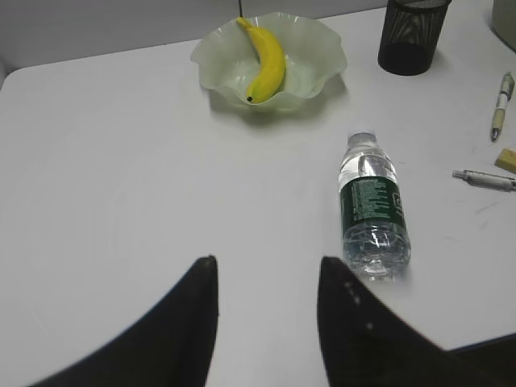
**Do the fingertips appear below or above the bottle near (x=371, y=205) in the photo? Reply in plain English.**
In the photo, the fingertips are below the bottle near (x=371, y=205).

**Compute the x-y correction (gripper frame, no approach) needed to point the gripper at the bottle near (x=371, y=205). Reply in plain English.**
You'd move 99 mm to the right and 78 mm down.

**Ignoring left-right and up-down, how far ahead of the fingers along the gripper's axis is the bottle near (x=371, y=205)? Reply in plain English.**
232 mm from the fingertips.

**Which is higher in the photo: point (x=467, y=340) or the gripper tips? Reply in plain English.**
In the photo, the gripper tips appear higher than point (x=467, y=340).

